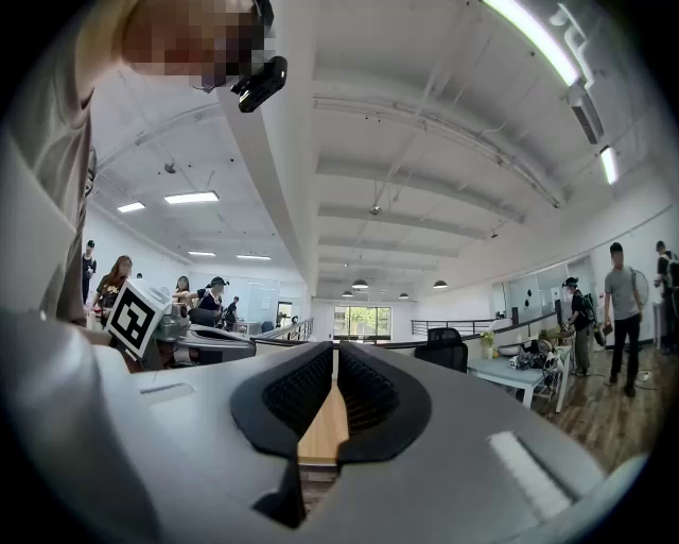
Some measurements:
Operator: i need the depth for pixel (340,126)
Report lengths in metres.
Robot: approx. 1.89 m
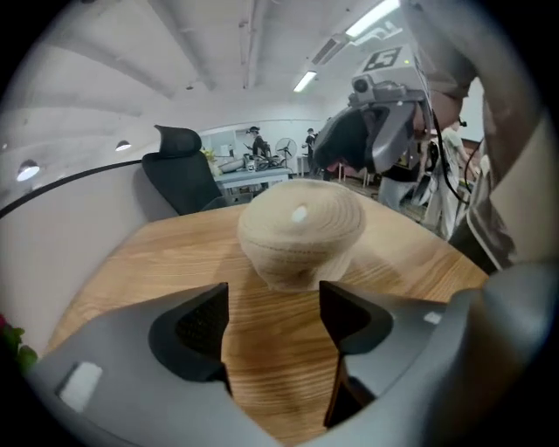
Operator: i need the depth for pixel (184,269)
Report lengths in metres.
Robot: approx. 0.19 m
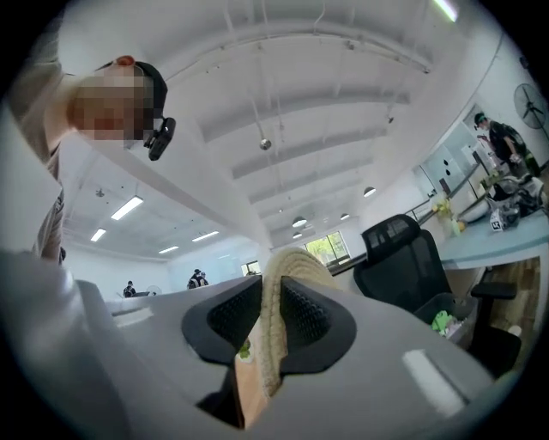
Operator: i need the depth for pixel (220,120)
Report lengths in metres.
Robot: approx. 2.04 m
